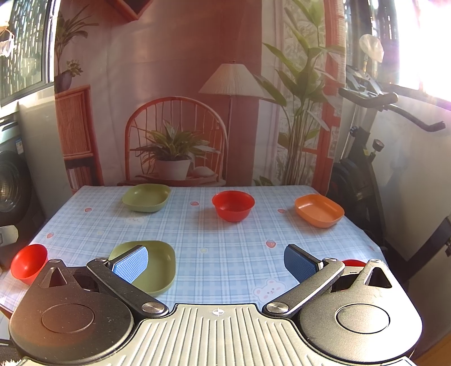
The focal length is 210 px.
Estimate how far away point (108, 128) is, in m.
0.75
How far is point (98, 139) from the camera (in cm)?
76.9
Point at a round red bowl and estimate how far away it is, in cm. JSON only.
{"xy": [240, 203], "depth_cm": 64.1}
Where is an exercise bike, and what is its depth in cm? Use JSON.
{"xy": [353, 186], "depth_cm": 88.3}
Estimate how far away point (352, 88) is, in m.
0.71
